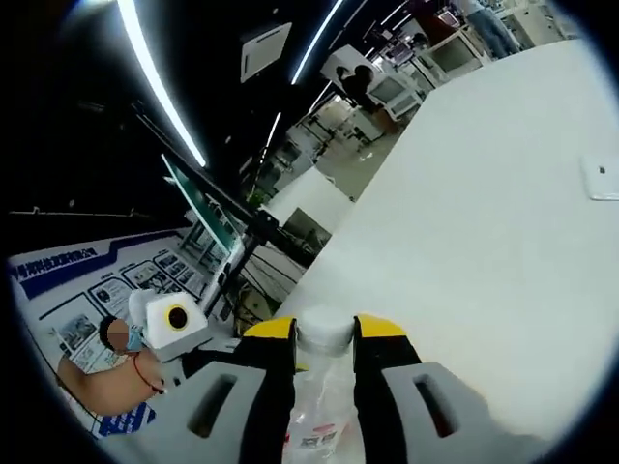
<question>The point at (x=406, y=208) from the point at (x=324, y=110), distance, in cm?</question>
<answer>They're about 504 centimetres apart.</answer>
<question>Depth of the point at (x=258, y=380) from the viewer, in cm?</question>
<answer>Estimated at 5 centimetres.</answer>
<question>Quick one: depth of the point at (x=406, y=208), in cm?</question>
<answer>30 centimetres.</answer>
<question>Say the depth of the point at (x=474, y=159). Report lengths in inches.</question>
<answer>9 inches or so.</answer>
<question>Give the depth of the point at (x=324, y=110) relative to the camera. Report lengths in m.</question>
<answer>Close to 4.48 metres.</answer>
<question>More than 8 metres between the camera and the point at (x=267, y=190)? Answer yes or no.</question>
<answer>No.</answer>
